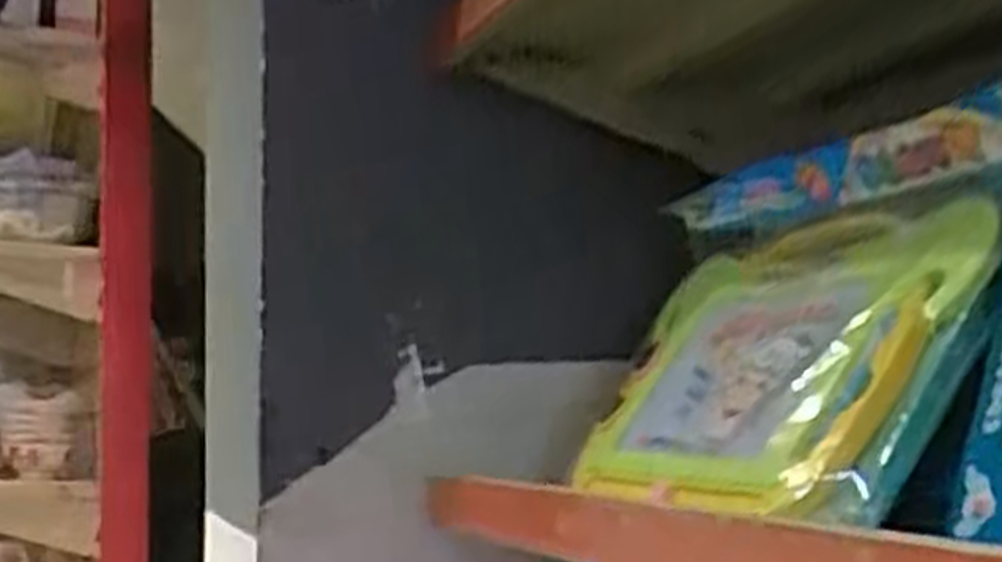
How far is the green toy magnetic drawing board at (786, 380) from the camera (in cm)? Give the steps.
Opposite edges: (571, 485), (999, 207)
Actual span ~ 34.9 cm
Span in pixels = sqrt((999 - 571)**2 + (485 - 207)**2) = 510 px
Focal length ~ 1250 px
Depth = focal length * actual span / span in pixels = 1250 * 34.9 / 510 = 85.5 cm
